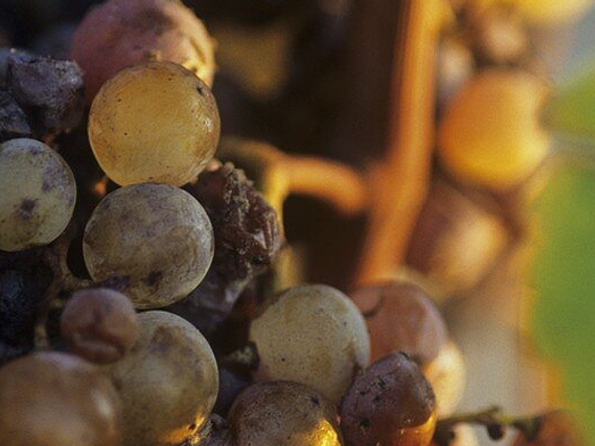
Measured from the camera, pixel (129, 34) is 17 cm away.
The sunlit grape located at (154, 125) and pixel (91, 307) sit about 2 cm from each other.
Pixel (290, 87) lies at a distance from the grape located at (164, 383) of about 8 cm.
